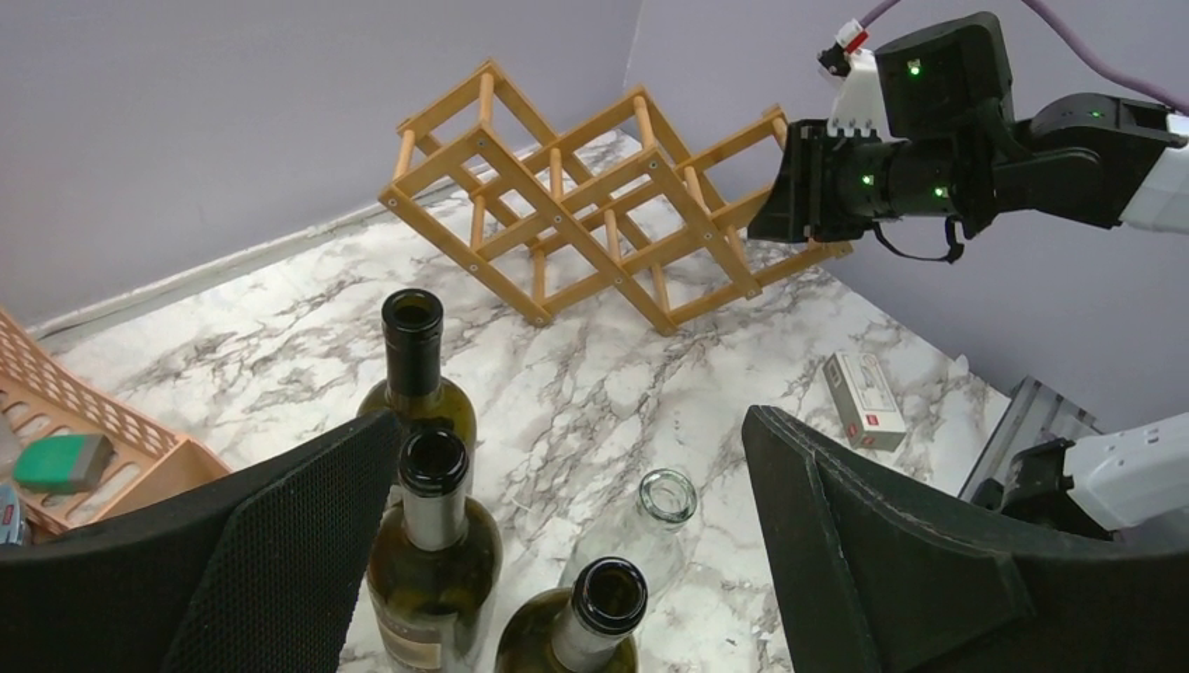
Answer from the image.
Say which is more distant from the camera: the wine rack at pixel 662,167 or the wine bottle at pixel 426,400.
It would be the wine rack.
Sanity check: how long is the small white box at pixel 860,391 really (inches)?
Maybe 4.7 inches.
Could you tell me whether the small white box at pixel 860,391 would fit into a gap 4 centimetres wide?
nope
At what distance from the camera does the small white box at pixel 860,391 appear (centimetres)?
I'd estimate 68.2 centimetres.
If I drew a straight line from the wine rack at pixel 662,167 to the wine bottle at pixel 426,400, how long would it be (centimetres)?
Straight line: 31.8 centimetres.
